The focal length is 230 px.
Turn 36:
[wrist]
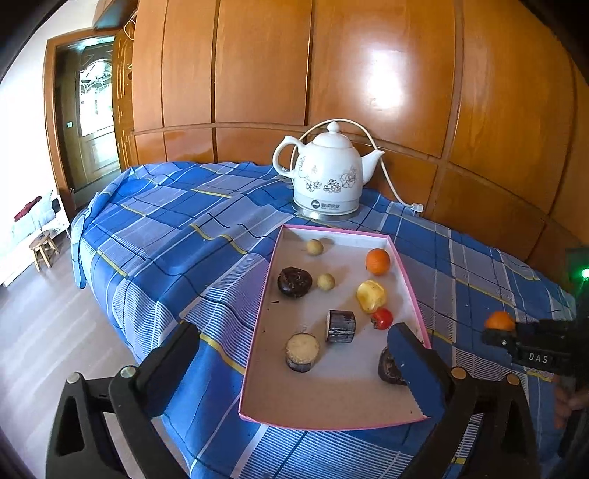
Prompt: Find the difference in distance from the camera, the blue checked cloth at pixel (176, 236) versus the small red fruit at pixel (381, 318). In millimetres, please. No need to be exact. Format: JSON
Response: {"answer_mm": 128}

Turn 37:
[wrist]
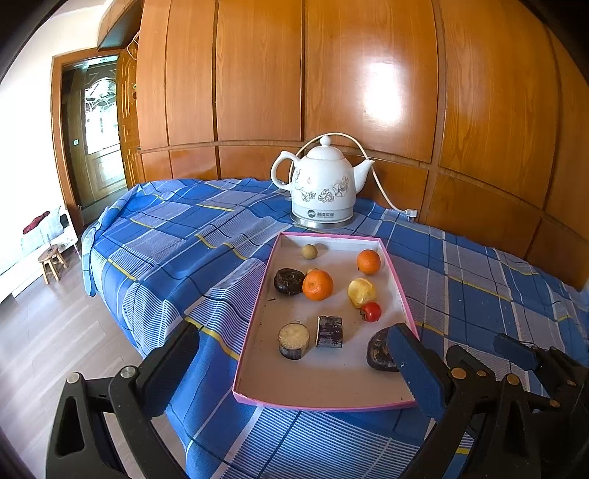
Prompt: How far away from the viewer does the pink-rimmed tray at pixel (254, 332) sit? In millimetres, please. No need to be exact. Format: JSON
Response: {"answer_mm": 248}

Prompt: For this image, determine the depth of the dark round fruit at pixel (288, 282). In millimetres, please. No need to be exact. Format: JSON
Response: {"answer_mm": 304}

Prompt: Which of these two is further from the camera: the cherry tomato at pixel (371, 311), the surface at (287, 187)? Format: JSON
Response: {"answer": "surface at (287, 187)"}

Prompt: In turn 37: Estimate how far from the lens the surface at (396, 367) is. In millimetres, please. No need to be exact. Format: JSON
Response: {"answer_mm": 197}

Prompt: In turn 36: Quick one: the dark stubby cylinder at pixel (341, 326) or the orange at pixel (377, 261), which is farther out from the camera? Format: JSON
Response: {"answer": "orange"}

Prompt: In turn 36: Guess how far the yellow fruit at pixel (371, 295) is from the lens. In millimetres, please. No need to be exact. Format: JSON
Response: {"answer_mm": 270}

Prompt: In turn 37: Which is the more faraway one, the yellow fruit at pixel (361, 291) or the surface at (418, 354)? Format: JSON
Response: {"answer": "yellow fruit at pixel (361, 291)"}

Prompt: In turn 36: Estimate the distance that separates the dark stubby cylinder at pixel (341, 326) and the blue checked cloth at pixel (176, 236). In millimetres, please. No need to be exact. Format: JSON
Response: {"answer_mm": 319}

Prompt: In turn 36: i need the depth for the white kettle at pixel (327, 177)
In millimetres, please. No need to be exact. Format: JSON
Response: {"answer_mm": 411}

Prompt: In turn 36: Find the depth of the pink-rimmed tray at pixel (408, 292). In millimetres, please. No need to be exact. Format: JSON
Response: {"answer_mm": 272}

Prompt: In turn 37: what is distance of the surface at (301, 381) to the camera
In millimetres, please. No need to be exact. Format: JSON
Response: {"answer_mm": 209}

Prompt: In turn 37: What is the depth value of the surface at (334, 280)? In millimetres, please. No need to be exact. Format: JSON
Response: {"answer_mm": 344}

